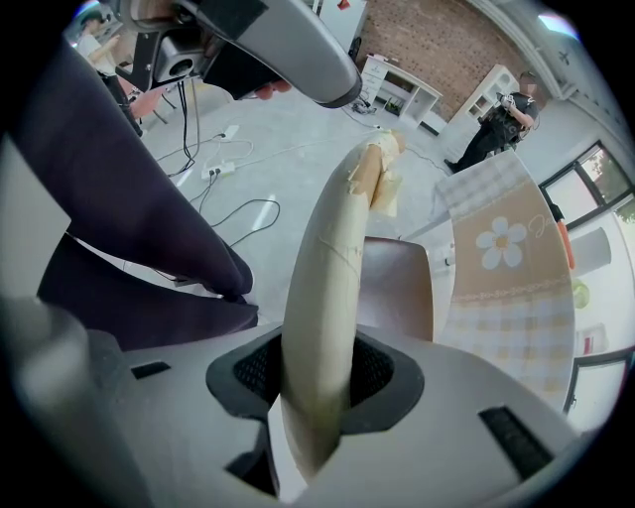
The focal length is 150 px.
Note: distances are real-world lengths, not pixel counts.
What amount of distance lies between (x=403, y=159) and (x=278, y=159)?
1289 millimetres

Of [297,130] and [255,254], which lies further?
[297,130]

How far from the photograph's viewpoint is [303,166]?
3.107 feet

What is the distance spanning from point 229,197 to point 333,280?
911mm

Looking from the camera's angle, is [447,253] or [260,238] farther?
[447,253]

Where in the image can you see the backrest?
(399,289)

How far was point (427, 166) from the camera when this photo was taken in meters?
1.434

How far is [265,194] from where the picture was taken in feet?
2.652

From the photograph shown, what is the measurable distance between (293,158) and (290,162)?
5.0 cm

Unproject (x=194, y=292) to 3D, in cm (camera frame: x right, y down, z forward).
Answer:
(-62.2, 20.4, 60.8)

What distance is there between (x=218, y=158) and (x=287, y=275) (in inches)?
36.55

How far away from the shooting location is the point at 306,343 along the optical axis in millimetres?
60

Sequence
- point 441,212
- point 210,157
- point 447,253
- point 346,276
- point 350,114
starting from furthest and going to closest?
point 350,114 → point 447,253 → point 210,157 → point 441,212 → point 346,276

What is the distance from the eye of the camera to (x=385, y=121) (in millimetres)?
1580

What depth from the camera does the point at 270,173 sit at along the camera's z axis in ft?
2.836

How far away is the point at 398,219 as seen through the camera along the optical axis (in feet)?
3.285

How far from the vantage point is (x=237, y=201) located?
753 mm

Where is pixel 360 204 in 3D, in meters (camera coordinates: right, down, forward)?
(0.026, -0.029, 0.088)
